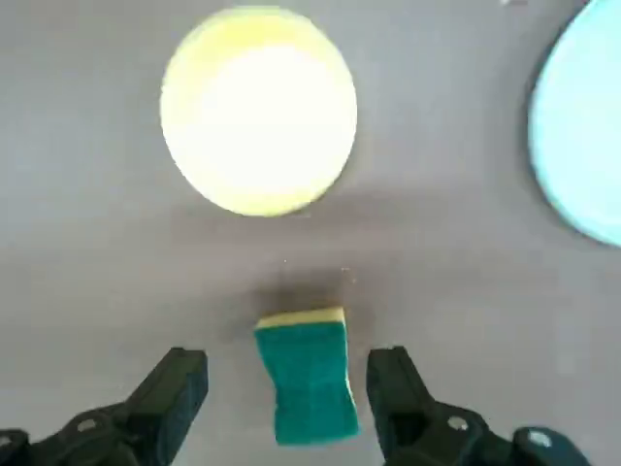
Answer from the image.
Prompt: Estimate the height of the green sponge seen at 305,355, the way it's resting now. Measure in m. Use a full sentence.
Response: As it sits, the green sponge seen at 305,355 is 0.037 meters tall.

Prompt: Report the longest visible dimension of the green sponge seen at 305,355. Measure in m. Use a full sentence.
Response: Lengthwise, the green sponge seen at 305,355 comes in at around 0.097 meters.

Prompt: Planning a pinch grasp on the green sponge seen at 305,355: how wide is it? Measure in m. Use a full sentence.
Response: For the green sponge seen at 305,355, the width is 0.053 meters.

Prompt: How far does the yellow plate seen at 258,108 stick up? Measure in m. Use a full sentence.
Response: As it sits, the yellow plate seen at 258,108 is 0.038 meters tall.

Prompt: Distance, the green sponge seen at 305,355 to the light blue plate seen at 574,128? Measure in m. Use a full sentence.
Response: The direct distance between the green sponge seen at 305,355 and the light blue plate seen at 574,128 works out to 0.238 meters.

